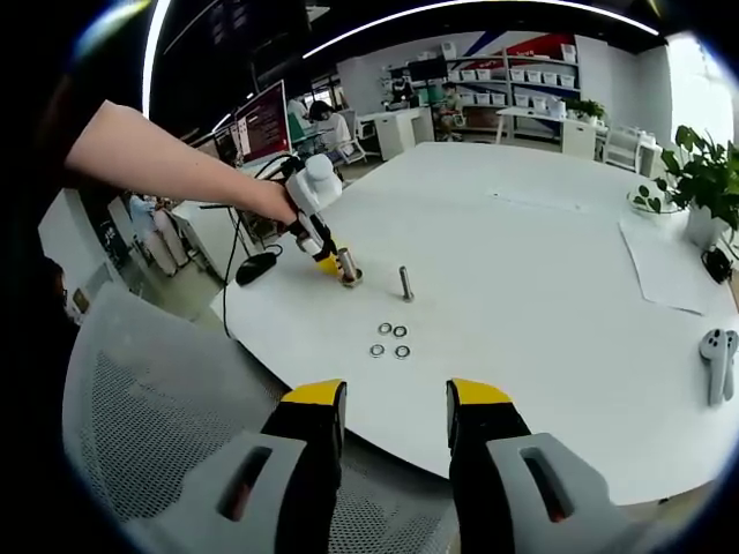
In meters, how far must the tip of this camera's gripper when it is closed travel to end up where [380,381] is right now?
0.160

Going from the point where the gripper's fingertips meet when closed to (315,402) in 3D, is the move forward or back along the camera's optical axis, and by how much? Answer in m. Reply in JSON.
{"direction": "back", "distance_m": 0.044}

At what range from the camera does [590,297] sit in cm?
26.9

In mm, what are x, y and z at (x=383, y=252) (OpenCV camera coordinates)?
(-1, -42, 463)

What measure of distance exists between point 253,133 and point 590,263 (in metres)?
1.053

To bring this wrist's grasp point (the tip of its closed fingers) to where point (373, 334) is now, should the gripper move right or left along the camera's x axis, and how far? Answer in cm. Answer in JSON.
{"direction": "left", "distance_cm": 2.6}

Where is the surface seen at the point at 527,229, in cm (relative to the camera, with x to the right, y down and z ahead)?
(28.8, -9.1, 42.2)

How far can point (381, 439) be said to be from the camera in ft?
0.702

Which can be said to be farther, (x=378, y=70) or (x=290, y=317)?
(x=378, y=70)

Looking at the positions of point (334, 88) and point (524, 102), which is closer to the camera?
point (524, 102)

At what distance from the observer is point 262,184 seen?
1.044 ft

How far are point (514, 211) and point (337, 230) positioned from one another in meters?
0.420

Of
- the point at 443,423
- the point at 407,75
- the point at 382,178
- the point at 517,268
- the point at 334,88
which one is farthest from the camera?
the point at 334,88

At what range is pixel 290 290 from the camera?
0.442 metres

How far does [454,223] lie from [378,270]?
0.198 m

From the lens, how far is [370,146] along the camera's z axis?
361.6 cm

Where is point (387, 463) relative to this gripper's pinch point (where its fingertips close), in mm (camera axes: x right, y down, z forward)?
(-8, 143, 69)

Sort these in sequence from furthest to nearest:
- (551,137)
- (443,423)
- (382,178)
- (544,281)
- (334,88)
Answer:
(334,88), (551,137), (382,178), (544,281), (443,423)

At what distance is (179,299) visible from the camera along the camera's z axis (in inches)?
79.39

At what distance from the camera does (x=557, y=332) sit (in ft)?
0.823

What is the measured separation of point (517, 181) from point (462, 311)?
1.675ft

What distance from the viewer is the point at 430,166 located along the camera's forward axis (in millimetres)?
808

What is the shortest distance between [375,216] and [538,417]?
1.747 feet

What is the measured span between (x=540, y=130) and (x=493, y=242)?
4863 millimetres

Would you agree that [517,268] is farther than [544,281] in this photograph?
Yes

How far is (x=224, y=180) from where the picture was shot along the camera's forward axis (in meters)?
0.272

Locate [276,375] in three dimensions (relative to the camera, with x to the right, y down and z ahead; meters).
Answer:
(-0.155, 0.146, 0.302)
